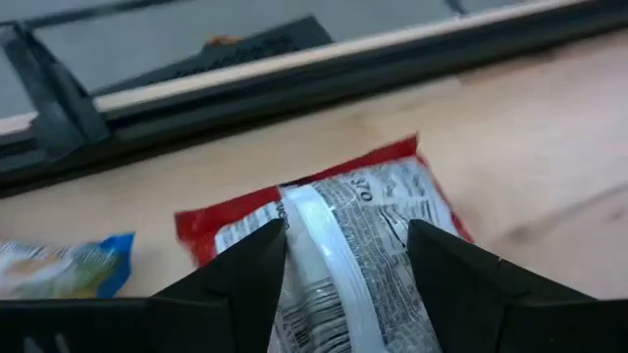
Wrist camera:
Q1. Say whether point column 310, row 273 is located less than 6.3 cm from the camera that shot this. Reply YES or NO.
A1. NO

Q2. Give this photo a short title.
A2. Shiny packet between gripper fingers

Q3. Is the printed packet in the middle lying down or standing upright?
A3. It is lying down on the surface.

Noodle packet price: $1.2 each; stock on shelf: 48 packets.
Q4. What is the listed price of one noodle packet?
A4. One noodle packet is listed at $1.2.

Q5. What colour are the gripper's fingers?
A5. Black

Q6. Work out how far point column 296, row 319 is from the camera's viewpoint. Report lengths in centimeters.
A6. 9.9 cm

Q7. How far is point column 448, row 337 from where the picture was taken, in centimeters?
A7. 8.0 cm

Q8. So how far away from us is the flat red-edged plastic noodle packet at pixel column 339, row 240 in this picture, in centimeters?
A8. 10.4 cm

